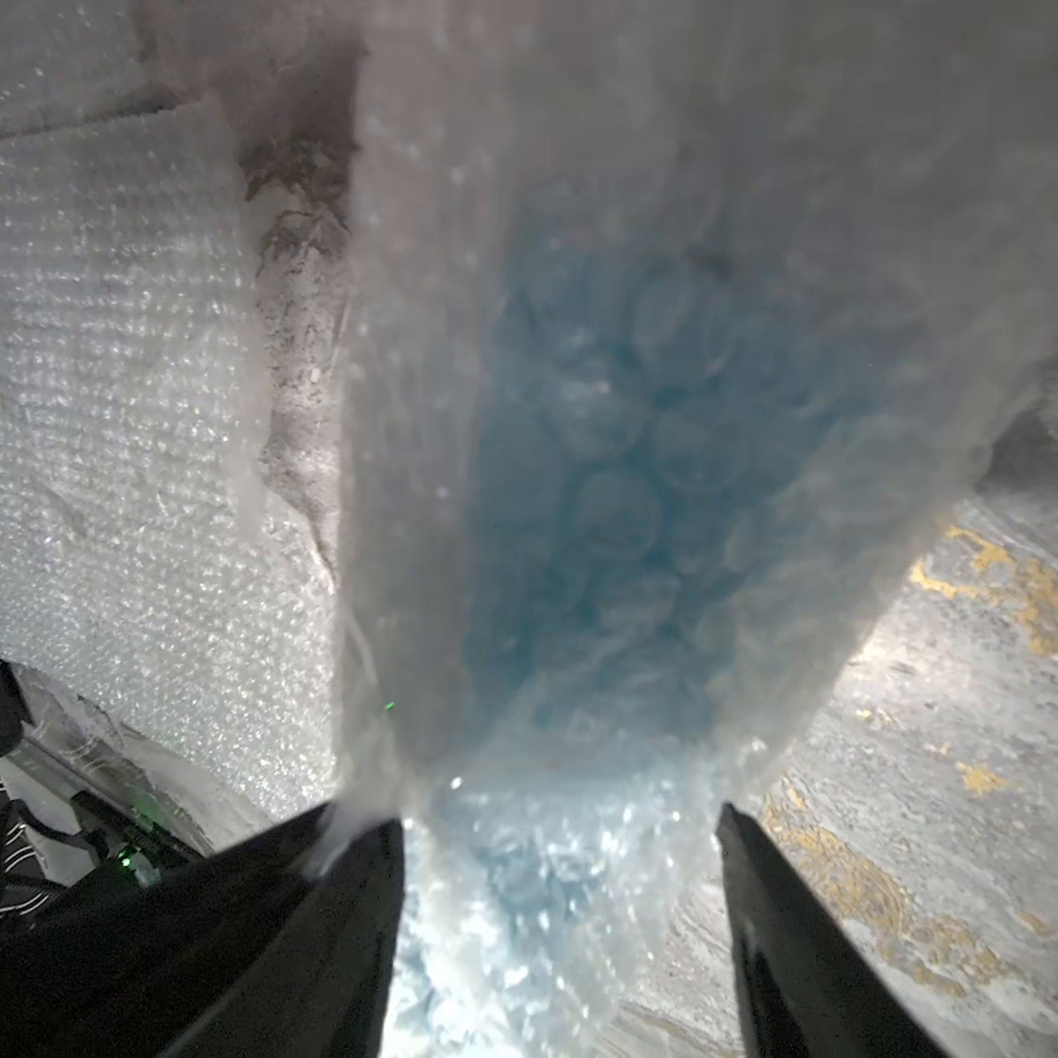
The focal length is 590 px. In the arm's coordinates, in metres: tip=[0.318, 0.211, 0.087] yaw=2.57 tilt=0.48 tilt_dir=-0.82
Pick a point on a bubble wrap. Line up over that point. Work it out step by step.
Bubble wrap: pixel (46, 264)
Spot straight below the gripper: (704, 625)
Offset right in the image ≈ -0.281 m
Offset up in the image ≈ 0.087 m
Image right, in the arm's axes = (cos(yaw), sin(yaw)) = (cos(2.57), sin(2.57)) = (-0.841, 0.541)
Image up, in the arm's axes = (-sin(yaw), cos(yaw)) = (-0.541, -0.841)
Move = offset right × image right + offset up × image up = -0.281 × (-0.841, 0.541) + 0.087 × (-0.541, -0.841) = (0.189, -0.225) m
New position = tip + move = (0.318, 0.211) + (0.189, -0.225) = (0.507, -0.014) m
Distance to move = √(0.189² + (-0.225)²) = 0.294 m
Lined up before moving (within 0.02 m)? 0.294 ≥ 0.02, so no
